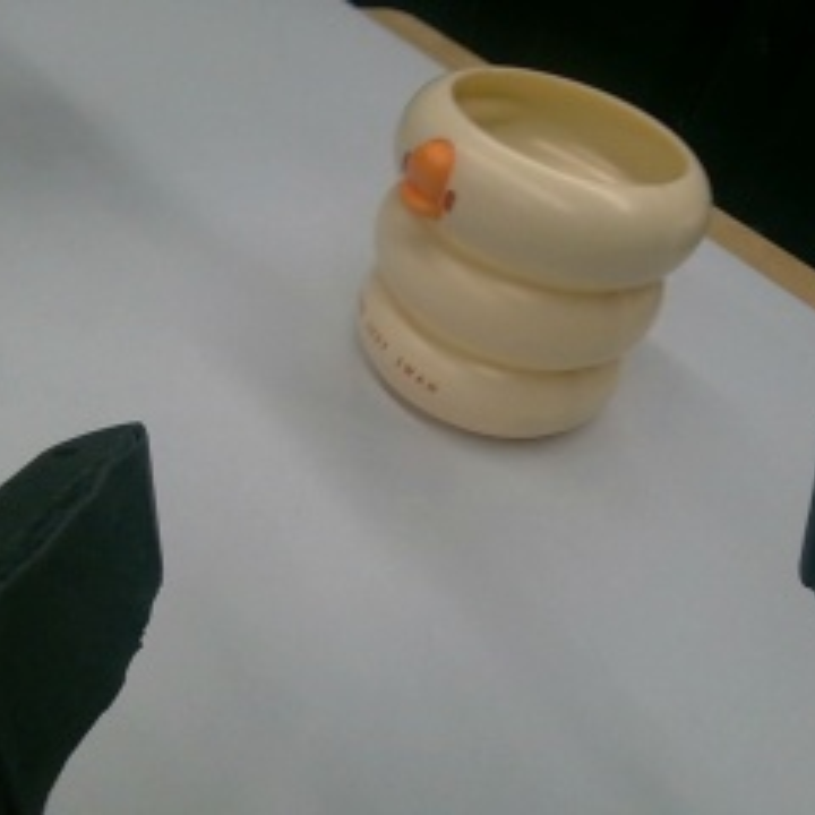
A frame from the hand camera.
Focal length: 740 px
1. Let's figure out how wide the holder is.
Approx. 3.8 inches
2. Depth to the holder, please.
Approx. 8.3 inches
